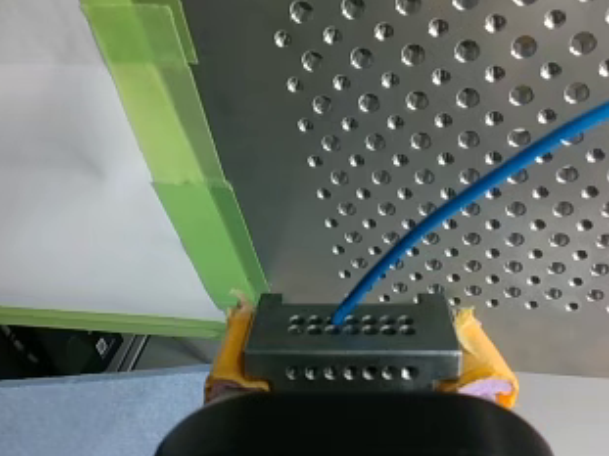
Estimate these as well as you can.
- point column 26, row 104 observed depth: 0.302 m
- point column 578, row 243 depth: 0.274 m
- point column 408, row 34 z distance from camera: 0.222 m
